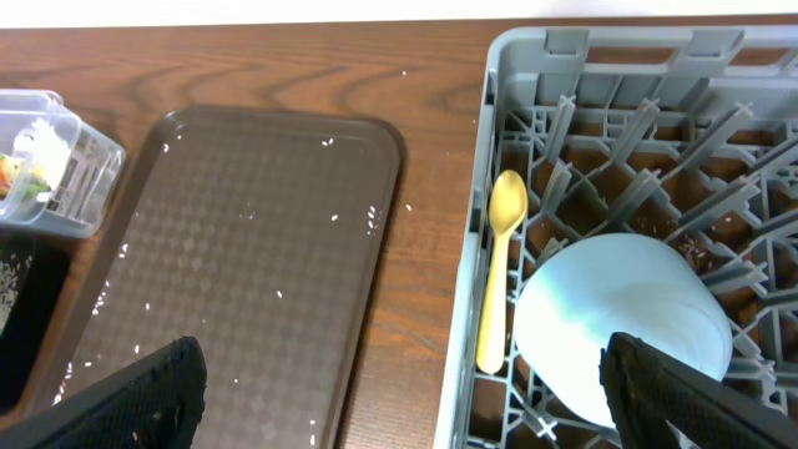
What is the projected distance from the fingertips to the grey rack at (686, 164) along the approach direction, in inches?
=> around 9.3 in
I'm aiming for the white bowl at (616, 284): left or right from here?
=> right
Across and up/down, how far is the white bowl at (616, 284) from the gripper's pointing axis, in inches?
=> right by 4.7 in, down by 1.9 in
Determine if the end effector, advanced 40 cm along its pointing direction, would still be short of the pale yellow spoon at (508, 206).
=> no
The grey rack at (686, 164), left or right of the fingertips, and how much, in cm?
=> right by 22.9 cm
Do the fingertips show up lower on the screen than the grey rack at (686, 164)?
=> yes
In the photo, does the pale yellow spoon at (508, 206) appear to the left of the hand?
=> no
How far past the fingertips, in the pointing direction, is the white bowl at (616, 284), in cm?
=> around 11.2 cm
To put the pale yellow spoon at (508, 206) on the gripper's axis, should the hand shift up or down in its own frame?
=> down
